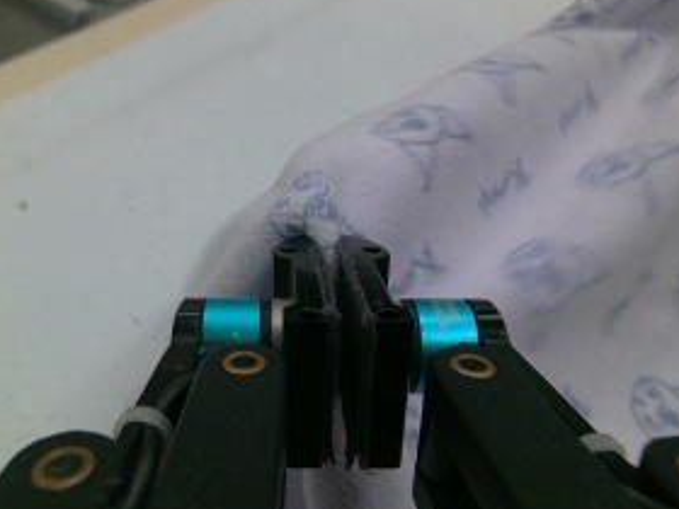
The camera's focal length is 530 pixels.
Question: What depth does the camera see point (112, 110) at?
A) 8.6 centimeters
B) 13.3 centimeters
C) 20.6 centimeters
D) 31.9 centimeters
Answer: D

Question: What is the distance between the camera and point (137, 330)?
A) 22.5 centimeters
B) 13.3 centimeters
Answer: A

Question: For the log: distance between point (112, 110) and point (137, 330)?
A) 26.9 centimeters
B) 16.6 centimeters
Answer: B

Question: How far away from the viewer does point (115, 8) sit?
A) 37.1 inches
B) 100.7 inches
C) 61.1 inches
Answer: C

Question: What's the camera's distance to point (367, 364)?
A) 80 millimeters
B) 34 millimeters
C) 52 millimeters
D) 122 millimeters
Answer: A

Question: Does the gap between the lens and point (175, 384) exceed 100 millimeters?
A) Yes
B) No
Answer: B

